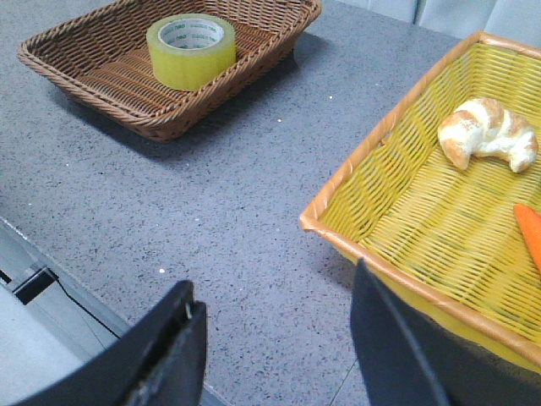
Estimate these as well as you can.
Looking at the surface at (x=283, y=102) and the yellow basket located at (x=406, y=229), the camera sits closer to the yellow basket located at (x=406, y=229).
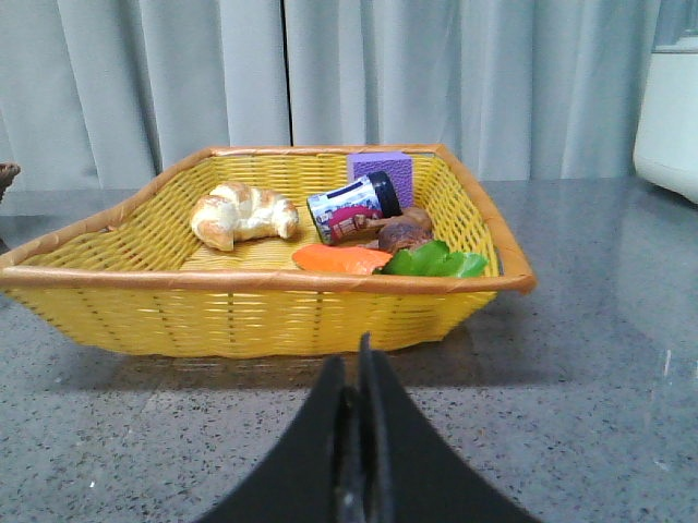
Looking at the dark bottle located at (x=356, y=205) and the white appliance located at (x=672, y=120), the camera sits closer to the dark bottle.
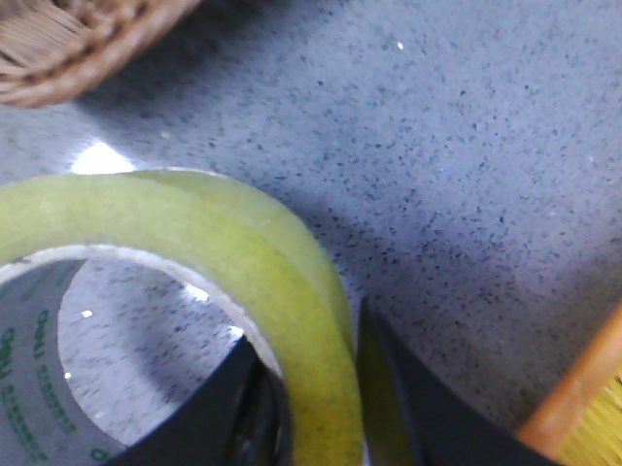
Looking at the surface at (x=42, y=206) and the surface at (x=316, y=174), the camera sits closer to the surface at (x=42, y=206).
